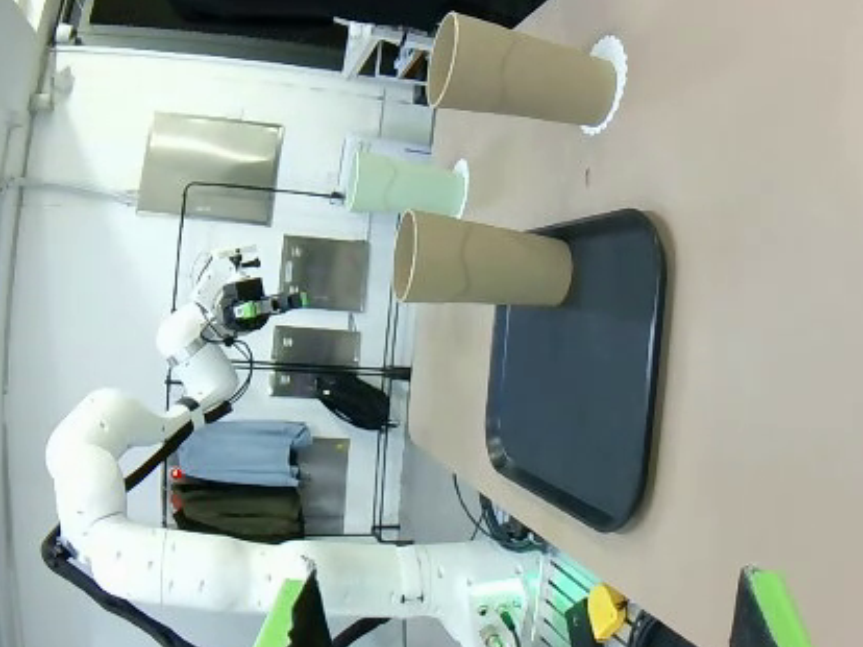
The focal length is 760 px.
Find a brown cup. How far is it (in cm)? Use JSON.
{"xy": [449, 257], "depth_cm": 65.0}
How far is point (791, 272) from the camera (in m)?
0.436
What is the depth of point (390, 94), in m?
4.389
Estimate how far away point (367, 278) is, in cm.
443.4
